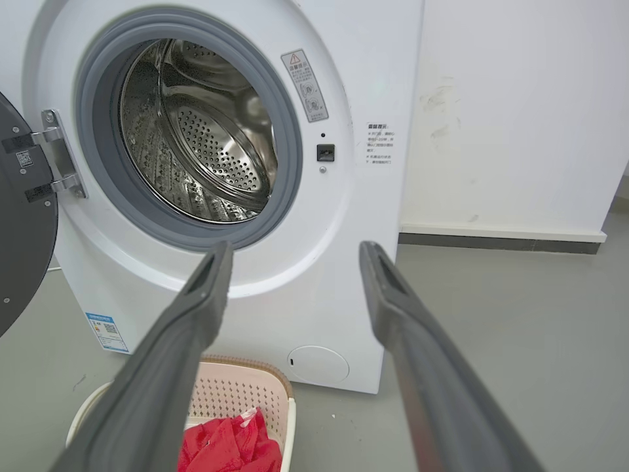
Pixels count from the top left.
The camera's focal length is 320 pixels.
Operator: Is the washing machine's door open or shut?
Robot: Wide open
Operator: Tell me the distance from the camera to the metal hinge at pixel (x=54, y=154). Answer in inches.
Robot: The metal hinge at pixel (x=54, y=154) sits about 18.2 inches away.
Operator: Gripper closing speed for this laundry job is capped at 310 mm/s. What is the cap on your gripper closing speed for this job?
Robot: The gripper closing speed is capped at 310 mm/s.
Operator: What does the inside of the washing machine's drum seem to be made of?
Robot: Metal
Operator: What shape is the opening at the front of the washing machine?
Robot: Round
